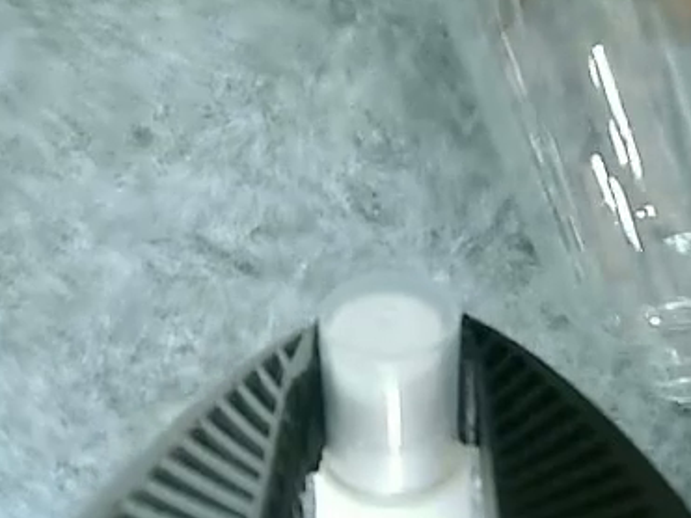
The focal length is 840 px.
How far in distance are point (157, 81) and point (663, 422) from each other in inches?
5.68

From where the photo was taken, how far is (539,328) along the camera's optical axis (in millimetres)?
197

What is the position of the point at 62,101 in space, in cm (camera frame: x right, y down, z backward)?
(-6.1, -3.4, -19.1)

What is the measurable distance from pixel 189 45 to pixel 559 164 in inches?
3.30

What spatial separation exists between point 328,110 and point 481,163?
0.035m

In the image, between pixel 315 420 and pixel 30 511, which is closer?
pixel 315 420

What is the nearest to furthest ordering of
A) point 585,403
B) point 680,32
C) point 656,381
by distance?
point 585,403 → point 680,32 → point 656,381

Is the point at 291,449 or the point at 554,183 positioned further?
the point at 554,183

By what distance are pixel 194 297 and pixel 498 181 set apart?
77 millimetres

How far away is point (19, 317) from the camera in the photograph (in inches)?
8.35

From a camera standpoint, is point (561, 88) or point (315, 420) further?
point (561, 88)

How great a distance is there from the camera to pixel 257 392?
0.117 m

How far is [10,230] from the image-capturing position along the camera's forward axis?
20.4 cm

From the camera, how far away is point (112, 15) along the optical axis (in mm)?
183

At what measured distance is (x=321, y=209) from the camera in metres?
0.193

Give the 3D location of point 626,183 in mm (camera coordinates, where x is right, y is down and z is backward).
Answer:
(63, -17, -182)

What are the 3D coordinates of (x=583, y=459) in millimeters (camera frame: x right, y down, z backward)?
(29, 24, -99)

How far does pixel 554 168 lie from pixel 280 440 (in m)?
0.103

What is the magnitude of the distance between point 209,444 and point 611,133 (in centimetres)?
11.6

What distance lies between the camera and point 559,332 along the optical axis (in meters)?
0.196

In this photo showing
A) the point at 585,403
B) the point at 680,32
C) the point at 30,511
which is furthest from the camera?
the point at 30,511

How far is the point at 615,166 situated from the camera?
18.1cm

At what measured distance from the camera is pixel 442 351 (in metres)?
0.117
